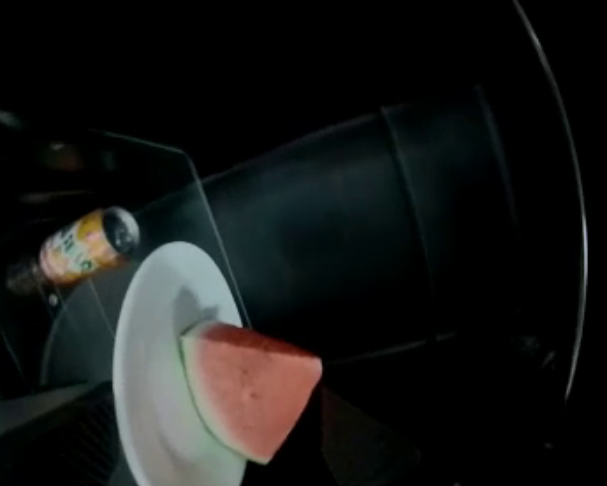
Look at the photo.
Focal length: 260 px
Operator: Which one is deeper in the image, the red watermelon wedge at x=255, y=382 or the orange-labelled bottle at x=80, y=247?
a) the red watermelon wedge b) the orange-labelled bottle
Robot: b
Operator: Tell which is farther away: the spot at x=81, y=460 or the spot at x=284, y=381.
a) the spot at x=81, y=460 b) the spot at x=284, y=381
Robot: b
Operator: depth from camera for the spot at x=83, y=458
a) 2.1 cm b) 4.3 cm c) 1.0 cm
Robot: b
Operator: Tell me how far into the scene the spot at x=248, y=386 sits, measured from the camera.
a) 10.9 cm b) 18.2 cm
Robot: a
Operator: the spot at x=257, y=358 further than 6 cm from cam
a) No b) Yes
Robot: b
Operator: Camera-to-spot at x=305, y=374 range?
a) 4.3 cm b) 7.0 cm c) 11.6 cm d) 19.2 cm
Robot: c
